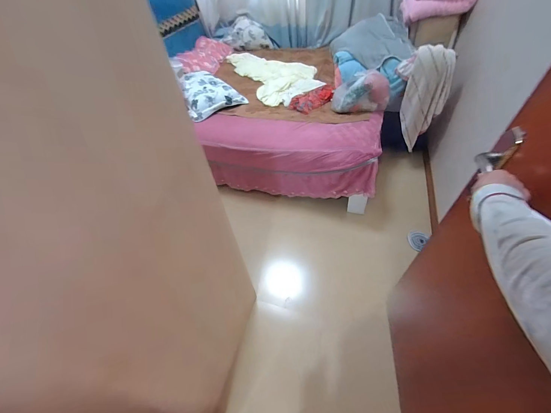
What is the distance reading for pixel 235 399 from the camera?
1141 millimetres

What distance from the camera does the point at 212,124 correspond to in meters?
1.797

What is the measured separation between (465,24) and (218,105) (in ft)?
6.119

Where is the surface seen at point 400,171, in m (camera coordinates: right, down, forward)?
(0.955, -0.272, 1.855)

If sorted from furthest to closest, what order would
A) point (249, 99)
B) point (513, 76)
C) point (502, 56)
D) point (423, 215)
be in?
point (249, 99), point (423, 215), point (502, 56), point (513, 76)

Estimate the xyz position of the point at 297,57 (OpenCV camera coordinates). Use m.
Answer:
(0.220, -1.497, 2.432)

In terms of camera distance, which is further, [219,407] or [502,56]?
[502,56]

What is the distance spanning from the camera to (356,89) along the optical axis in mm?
1602

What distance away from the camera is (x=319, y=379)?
1.214m

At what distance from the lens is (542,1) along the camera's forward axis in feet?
3.298

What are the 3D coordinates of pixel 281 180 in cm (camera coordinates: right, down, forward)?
(4.3, -19.4, 177.3)

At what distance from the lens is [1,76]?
36.3cm

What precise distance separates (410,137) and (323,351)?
1.566m

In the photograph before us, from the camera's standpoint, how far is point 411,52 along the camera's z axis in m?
1.514

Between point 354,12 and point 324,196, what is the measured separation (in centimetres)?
188.7

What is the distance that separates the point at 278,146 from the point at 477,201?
4.291ft

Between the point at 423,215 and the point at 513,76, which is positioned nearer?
the point at 513,76

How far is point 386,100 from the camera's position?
1703mm

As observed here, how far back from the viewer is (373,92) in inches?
62.20

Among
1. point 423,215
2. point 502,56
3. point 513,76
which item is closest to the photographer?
point 513,76

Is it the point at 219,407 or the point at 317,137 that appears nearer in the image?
the point at 219,407

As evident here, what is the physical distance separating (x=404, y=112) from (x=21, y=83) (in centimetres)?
192.8

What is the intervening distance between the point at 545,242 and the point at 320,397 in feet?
4.060
